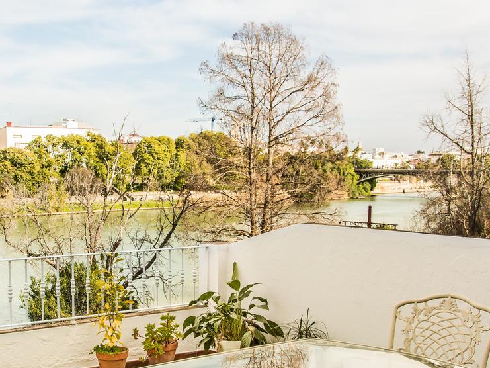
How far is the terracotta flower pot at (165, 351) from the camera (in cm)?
527.7
